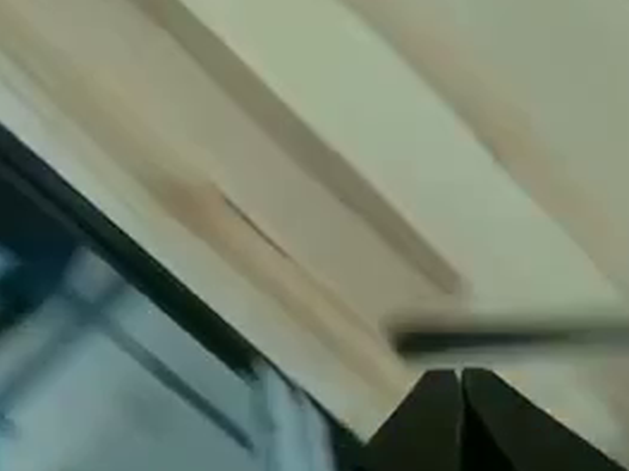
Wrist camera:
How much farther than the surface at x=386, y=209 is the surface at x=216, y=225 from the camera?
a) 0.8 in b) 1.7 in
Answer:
b) 1.7 in
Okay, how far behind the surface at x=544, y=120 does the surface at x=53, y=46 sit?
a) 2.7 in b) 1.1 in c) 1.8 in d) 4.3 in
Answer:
a) 2.7 in
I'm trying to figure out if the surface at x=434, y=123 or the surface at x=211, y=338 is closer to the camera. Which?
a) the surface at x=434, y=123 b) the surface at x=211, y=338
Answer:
a) the surface at x=434, y=123
